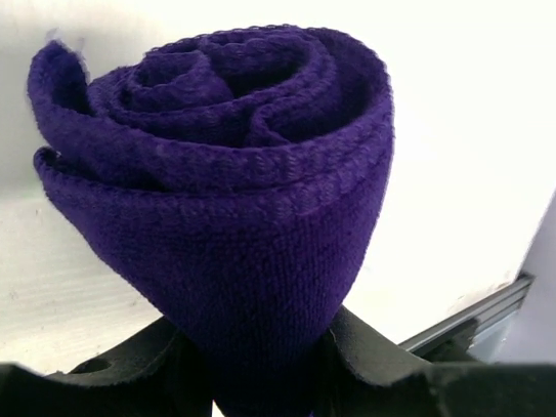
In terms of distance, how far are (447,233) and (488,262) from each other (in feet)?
0.565

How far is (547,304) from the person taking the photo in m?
0.710

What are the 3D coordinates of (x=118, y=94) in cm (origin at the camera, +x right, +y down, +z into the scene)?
(-3.1, -2.2, 7.7)

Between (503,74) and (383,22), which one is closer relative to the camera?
(383,22)

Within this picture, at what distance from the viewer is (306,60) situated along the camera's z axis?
8.2 cm

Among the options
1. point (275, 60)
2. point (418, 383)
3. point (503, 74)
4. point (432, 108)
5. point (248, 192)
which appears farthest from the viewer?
point (503, 74)

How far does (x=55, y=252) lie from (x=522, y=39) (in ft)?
1.383

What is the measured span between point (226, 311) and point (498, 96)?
0.404m

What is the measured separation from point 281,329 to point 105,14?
0.153m

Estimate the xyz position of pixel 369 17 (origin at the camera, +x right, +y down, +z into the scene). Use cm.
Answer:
(5.7, -11.9, 24.8)

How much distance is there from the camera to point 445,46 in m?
0.304

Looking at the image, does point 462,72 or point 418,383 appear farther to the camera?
point 462,72

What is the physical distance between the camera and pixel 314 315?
8.1cm

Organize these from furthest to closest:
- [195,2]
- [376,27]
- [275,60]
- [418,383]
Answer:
1. [376,27]
2. [195,2]
3. [275,60]
4. [418,383]

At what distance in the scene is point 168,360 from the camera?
75 millimetres

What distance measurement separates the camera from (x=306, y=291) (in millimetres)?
75

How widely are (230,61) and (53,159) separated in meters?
0.041

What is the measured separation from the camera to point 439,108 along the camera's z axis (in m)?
0.333

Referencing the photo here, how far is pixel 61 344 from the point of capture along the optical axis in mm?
215

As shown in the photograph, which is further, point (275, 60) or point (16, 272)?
point (16, 272)

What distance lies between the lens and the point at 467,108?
1.177ft

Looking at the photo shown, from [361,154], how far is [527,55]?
16.51 inches

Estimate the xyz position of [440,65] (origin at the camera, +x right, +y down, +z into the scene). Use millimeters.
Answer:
(128, -113, 310)
